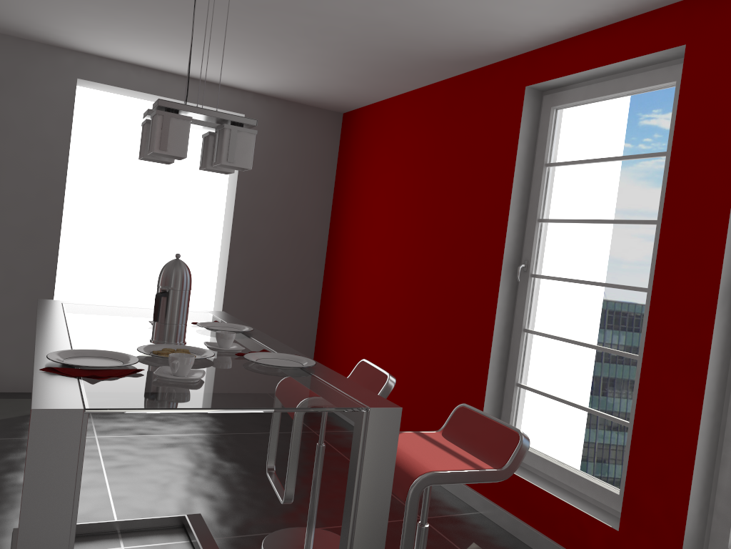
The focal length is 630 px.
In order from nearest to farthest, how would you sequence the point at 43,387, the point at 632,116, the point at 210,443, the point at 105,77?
the point at 43,387 < the point at 632,116 < the point at 210,443 < the point at 105,77

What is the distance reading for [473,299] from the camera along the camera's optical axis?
380 cm

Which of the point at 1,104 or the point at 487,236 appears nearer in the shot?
the point at 487,236

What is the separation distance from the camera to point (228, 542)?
283cm

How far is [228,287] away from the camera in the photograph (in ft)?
17.8

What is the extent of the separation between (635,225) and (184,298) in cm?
210

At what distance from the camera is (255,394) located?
1481 millimetres

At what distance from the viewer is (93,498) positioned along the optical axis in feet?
10.2

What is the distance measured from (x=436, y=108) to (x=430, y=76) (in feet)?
0.70

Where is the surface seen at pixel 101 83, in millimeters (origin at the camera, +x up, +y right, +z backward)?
(1462, -2033, -4866)

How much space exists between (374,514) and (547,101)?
2.74 meters

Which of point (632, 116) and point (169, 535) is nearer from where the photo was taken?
point (169, 535)

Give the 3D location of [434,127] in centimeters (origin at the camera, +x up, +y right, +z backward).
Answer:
(101, 48, -437)

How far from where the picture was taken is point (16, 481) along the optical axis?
3.20m

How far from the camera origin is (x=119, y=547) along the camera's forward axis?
267 centimetres

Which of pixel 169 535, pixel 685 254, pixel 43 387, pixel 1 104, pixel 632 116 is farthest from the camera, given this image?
pixel 1 104

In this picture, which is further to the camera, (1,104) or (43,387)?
(1,104)

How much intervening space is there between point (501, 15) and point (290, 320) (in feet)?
11.1

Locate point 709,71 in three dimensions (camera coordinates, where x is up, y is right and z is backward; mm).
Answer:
(821, 1396, -2567)

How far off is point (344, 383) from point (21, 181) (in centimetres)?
396

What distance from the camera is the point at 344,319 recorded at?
5.35m

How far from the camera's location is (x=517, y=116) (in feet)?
11.8

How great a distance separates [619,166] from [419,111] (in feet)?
6.01
